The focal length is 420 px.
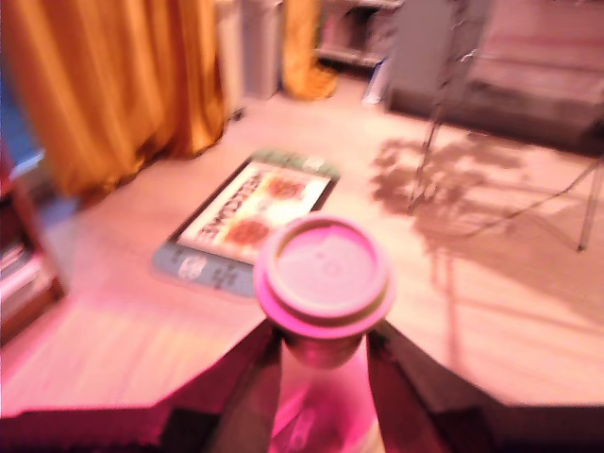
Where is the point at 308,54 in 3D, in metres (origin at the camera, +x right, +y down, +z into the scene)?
(0.019, -1.005, 2.441)

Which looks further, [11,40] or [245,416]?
[11,40]

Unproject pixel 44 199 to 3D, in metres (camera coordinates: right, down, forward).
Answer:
(-0.998, -0.116, 1.644)

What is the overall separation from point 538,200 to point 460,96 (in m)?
0.729

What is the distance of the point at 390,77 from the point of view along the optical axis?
7.539 ft

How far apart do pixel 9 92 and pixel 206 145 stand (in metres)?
0.811

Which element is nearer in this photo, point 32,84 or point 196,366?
point 196,366

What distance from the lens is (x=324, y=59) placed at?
273.5 centimetres

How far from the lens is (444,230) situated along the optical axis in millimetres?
1577

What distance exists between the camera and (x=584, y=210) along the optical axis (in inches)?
65.70

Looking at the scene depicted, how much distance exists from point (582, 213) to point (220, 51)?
162.5 centimetres

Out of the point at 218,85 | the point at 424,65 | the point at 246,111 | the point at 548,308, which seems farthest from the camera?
the point at 246,111

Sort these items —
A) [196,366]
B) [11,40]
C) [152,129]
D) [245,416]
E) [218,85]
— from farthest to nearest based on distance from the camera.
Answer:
[218,85], [152,129], [11,40], [196,366], [245,416]

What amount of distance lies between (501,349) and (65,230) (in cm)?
148.8

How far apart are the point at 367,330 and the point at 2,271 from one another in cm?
127.1

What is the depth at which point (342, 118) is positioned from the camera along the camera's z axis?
230.0 centimetres

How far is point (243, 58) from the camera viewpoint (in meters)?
2.259

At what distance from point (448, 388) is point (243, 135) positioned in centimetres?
213.3

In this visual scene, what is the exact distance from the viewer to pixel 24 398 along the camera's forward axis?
0.298m

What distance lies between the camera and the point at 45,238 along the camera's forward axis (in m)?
1.513

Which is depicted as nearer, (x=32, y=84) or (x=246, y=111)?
(x=32, y=84)

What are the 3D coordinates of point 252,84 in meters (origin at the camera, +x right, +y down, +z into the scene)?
(-0.288, -0.800, 2.345)

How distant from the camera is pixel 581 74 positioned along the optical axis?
4.966 feet
